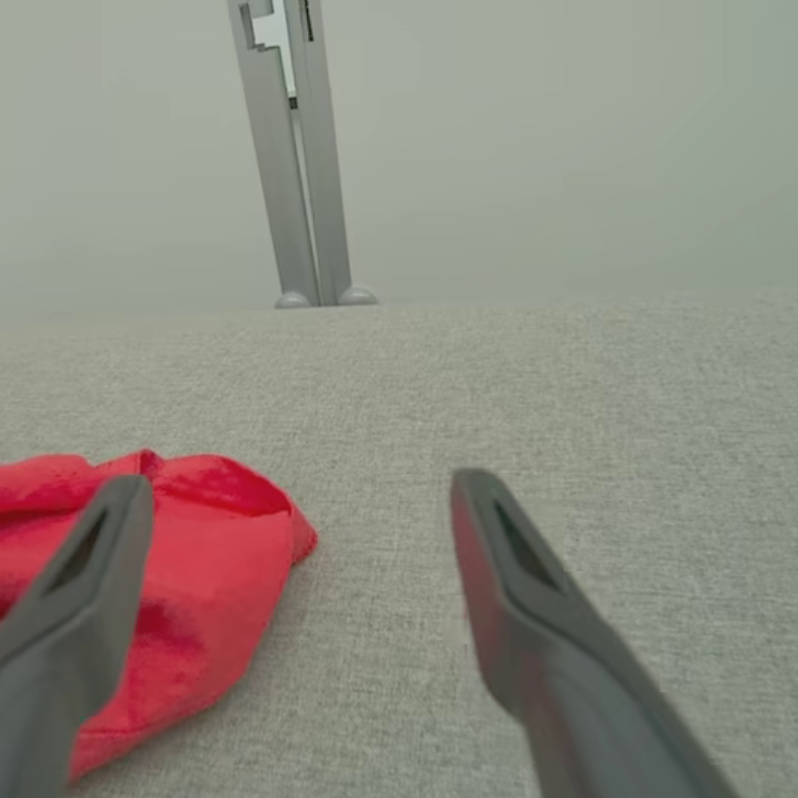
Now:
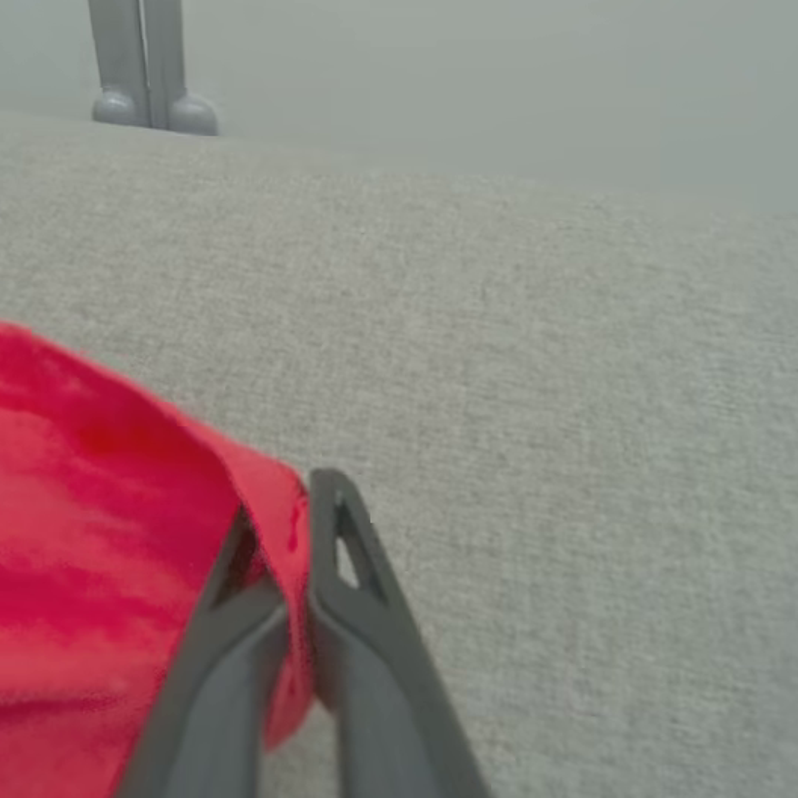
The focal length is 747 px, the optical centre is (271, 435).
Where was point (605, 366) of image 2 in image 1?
out of view
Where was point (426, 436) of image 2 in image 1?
[697, 460]
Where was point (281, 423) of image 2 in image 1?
[587, 465]
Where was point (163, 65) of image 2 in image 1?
[332, 269]
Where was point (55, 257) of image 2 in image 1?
[369, 389]
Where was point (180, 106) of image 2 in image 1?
[347, 294]
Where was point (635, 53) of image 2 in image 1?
[738, 190]
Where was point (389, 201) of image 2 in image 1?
[595, 321]
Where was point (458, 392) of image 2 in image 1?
[709, 431]
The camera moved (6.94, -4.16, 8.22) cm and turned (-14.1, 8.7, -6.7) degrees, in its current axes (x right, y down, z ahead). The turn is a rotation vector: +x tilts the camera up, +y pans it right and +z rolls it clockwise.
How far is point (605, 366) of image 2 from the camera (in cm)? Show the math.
Match in image 1: out of view, so can't triangulate
Depth by eye ≈ 21.0 cm
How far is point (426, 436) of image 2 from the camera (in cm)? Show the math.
Match in image 1: (697, 460)
Lens distortion: small
With the camera's turn undone = (697, 460) rotated by (14.1, -8.7, 6.7) degrees = (567, 320)
Parallax in x = 567 - 426 = 141 px
Pixels from centre = 567 - 271 = 296 px
Depth = (focal length · move right - pixels from centre · move ahead) / parallax = (747 · 6.94 - 296 · 8.22) / 141 = (5184.18 - 2433.12) / 141 = 2751.06 / 141 = 19.5 cm
